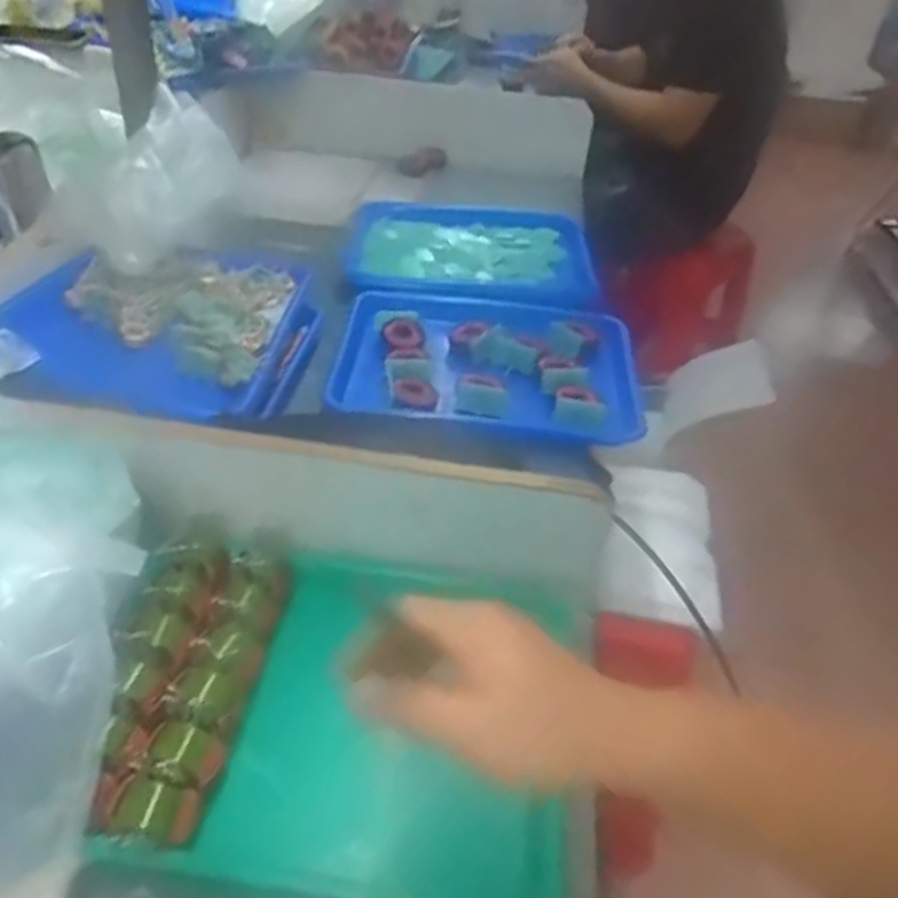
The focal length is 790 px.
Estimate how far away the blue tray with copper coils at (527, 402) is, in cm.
88.4
